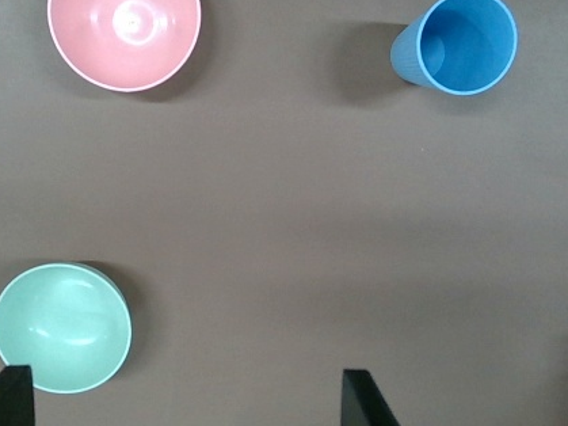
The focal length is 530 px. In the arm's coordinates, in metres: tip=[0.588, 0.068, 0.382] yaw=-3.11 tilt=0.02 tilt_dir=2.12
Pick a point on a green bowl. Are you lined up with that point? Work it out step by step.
Green bowl: pixel (63, 316)
Going straight down, the gripper lands at: (208, 197)
Offset right in the image ≈ -0.157 m
Offset up in the image ≈ -0.126 m
Image right, in the arm's axes = (cos(yaw), sin(yaw)) = (cos(-3.11), sin(-3.11)) = (-1.000, -0.032)
Image up, in the arm's axes = (-sin(yaw), cos(yaw)) = (0.032, -1.000)
Move = offset right × image right + offset up × image up = -0.157 × (-1.000, -0.032) + (-0.126) × (0.032, -1.000) = (0.153, 0.131) m
New position = tip + move = (0.588, 0.068) + (0.153, 0.131) = (0.741, 0.199) m
Length of the move = √(0.153² + 0.131²) = 0.201 m
Lined up (within 0.02 m)? 0.201 ≥ 0.02, so no
